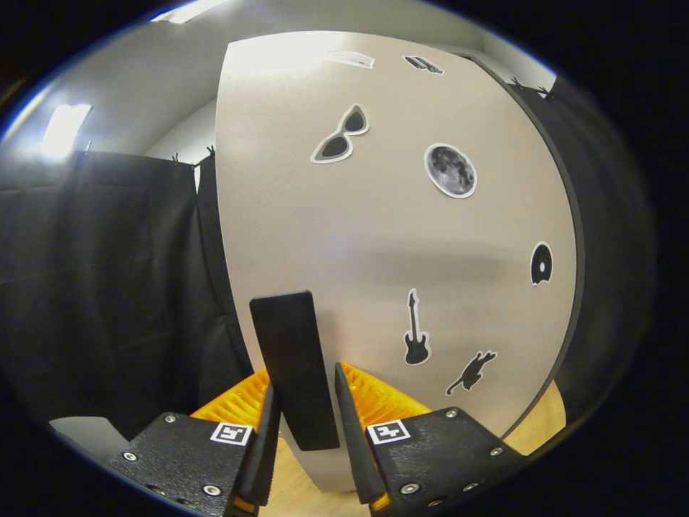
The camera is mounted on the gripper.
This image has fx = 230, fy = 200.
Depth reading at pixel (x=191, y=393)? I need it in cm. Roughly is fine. 71
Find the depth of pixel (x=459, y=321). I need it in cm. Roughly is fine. 14
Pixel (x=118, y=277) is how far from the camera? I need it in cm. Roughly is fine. 55
